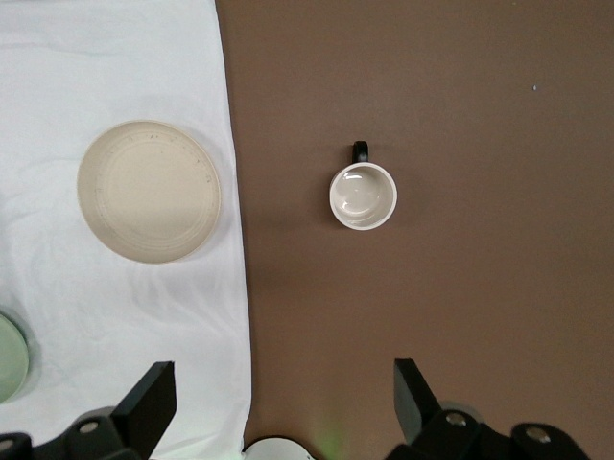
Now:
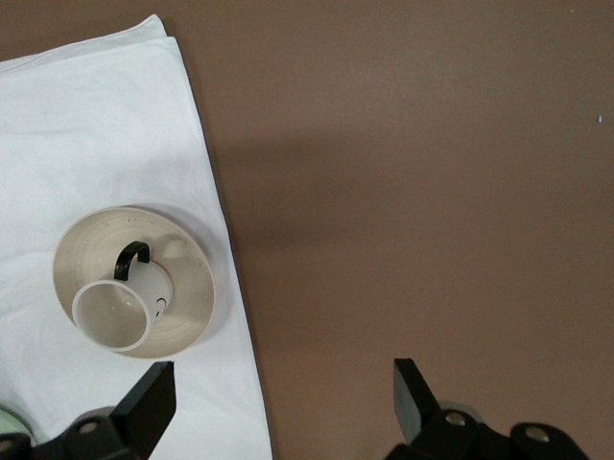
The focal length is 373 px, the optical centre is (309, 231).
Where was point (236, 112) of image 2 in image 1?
[255, 54]
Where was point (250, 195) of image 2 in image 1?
[259, 125]
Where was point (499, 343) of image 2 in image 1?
[455, 273]
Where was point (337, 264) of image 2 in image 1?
[325, 191]
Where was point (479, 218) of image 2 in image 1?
[443, 159]
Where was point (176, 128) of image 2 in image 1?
[203, 62]
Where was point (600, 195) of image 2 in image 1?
[535, 148]
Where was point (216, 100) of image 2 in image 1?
[239, 42]
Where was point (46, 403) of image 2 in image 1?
[44, 310]
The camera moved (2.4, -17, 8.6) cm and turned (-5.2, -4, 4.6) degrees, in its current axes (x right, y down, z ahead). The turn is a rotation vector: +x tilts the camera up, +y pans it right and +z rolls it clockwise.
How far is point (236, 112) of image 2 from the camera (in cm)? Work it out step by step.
In image 1: (255, 54)
Lens distortion: small
Without the rotation = (255, 54) rotated by (5.2, 4, -4.6) degrees = (263, 17)
Disparity in y = 17 - 112 = -95 px
Pixels from centre = 17 - 231 = -214 px
Depth = (focal length * move down - pixels from centre * move ahead) / disparity = (373 * (-17) - (-214) * 8.6) / (-95) = (-6341 - (-1840.4)) / (-95) = -4500.6 / (-95) = 47.4 cm
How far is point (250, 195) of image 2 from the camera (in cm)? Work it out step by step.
In image 1: (259, 125)
Lens distortion: small
Without the rotation = (259, 125) rotated by (5.2, 4, -4.6) degrees = (274, 92)
Disparity in y = 92 - 195 = -103 px
Pixels from centre = 92 - 231 = -139 px
Depth = (focal length * move down - pixels from centre * move ahead) / disparity = (373 * (-17) - (-139) * 8.6) / (-103) = (-6341 - (-1195.4)) / (-103) = -5145.6 / (-103) = 50.0 cm
